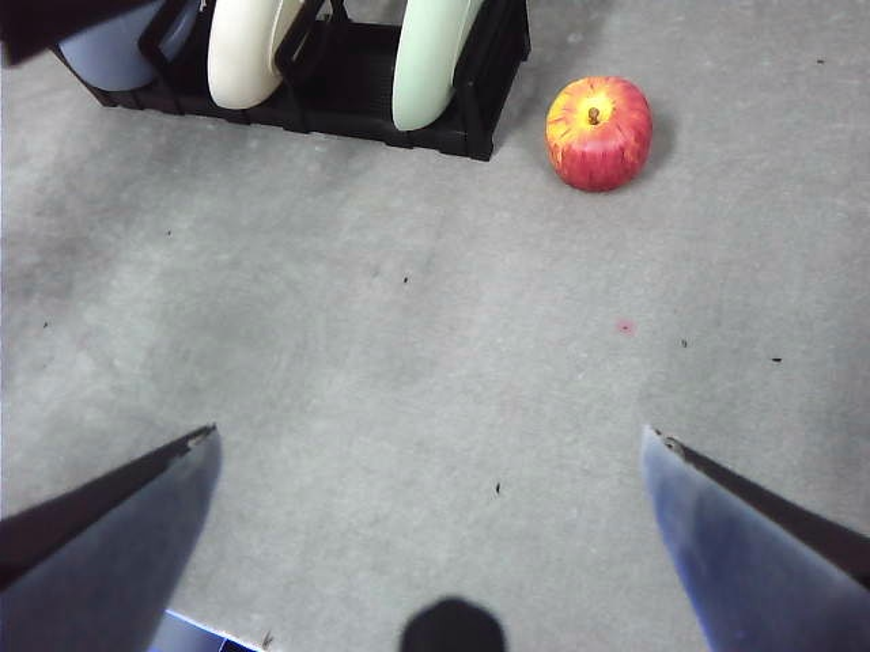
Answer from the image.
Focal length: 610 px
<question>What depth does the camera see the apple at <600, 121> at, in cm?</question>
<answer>40.0</answer>
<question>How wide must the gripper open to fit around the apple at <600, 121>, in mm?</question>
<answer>68</answer>
